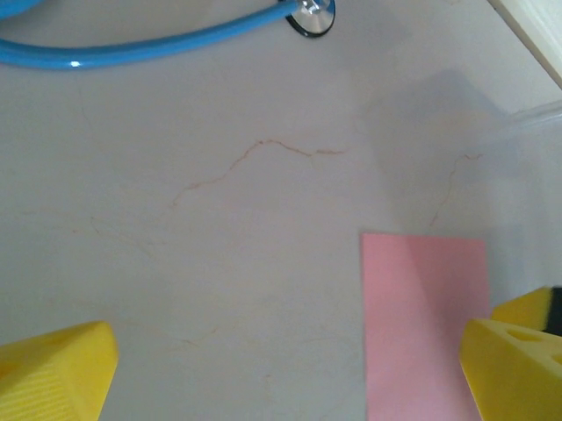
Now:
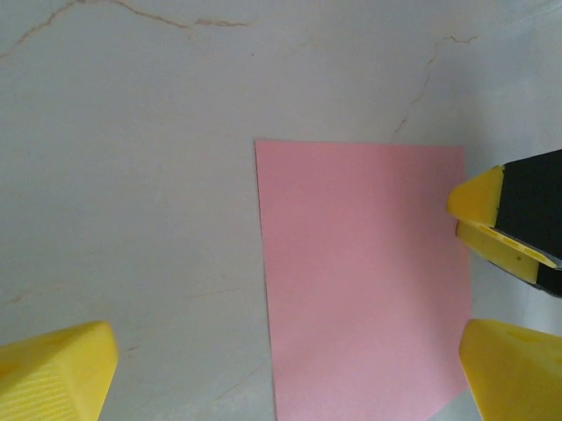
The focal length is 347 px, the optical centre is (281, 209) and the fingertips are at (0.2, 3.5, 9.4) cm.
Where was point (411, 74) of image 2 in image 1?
[439, 184]
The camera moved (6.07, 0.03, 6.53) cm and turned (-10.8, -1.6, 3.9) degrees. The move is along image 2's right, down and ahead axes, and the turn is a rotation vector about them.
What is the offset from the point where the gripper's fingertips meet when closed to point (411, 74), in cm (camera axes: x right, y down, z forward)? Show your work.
Match in image 1: (439, 184)
Lens distortion: small
Without the rotation = (439, 184) rotated by (10.8, 1.6, -3.9) degrees = (452, 104)
Disparity in x = 452 - 411 = 41 px
Pixels from centre = 452 - 281 = 171 px
Depth = (focal length × move right - pixels from centre × move ahead) / disparity = (347 × 6.07 - 171 × 6.53) / 41 = (2106.29 - 1116.63) / 41 = 989.66 / 41 = 24.1 cm
Right of the camera = (x - centre x) × depth / focal length = (411 - 281) × 24.1 / 347 = 9.0 cm
Down from the camera = (y - centre y) × depth / focal length = (74 - 209) × 24.1 / 347 = -9.4 cm
From the fingertips = (right, down, depth) - fingertips = (9.0, -9.4, 24.1) - (0.2, 3.5, 9.4) = (8.8, -12.9, 14.7) cm
Between the fingers? no
